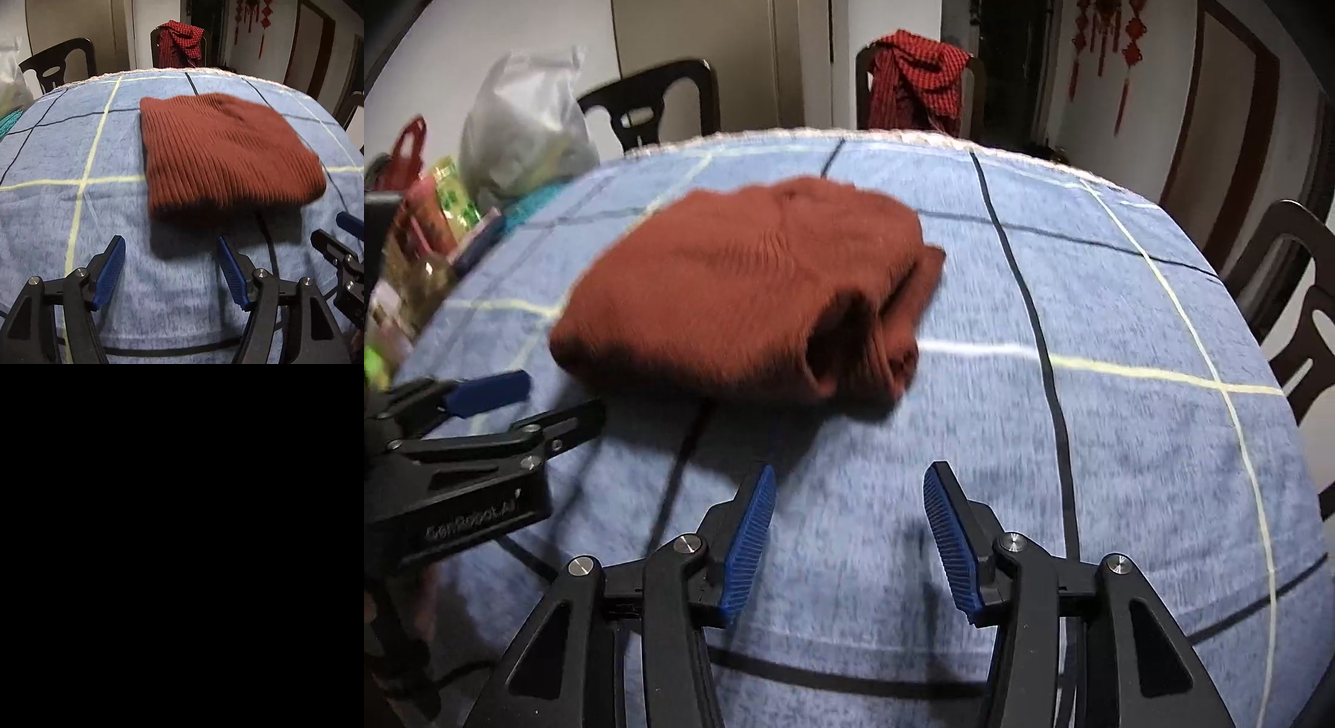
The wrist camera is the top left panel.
**Question:** Tell which is farther away: the blue tablecloth at 46,213 or pixel 65,140.
**Answer:** pixel 65,140

**Question:** Tell which is farther away: pixel 40,173 or the small sweater at 226,157.
**Answer:** pixel 40,173

**Question:** Tell which is farther away: pixel 82,118 or pixel 218,300.
**Answer:** pixel 82,118

**Question:** Tell which is farther away: pixel 120,139 or pixel 48,196.
**Answer:** pixel 120,139

**Question:** Estimate how far from the lens pixel 199,195 is. Measure in centimeters. Just the number.
**Answer:** 10.6

